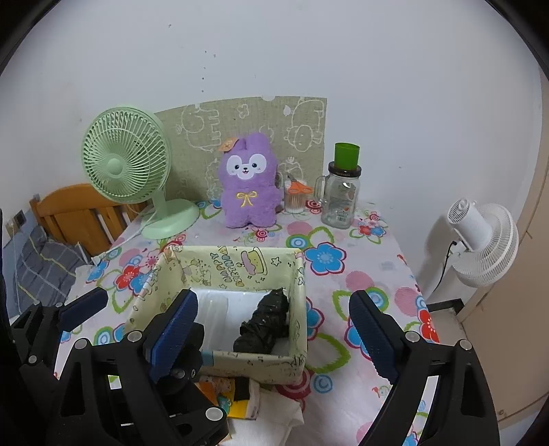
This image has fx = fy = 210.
Roughly how far is the pale yellow cartoon-print box near (171, 270) from the purple plush rabbit near (248, 181) in the actual scene in cm? Number only.
Answer:
25
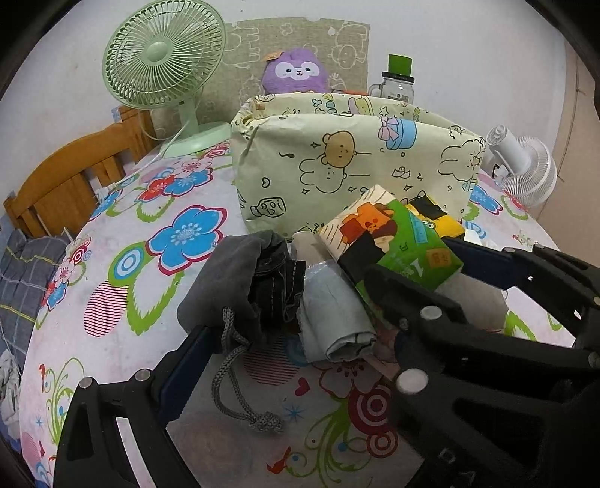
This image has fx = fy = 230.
Roughly how far is the grey drawstring pouch near (233, 278) from the pale rolled cloth near (334, 315) in the actual scene in cm? Number only.
Answer:
5
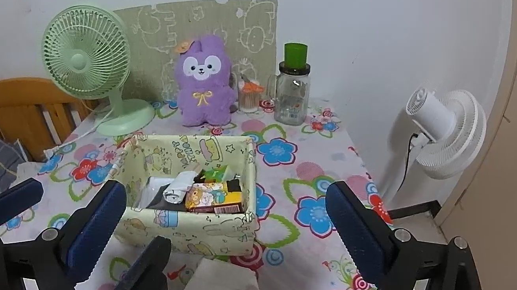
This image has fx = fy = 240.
Roughly how far is the basket near (188, 232) from the plush toy near (204, 81) in the actual scene in cm? Number only.
Answer:
37
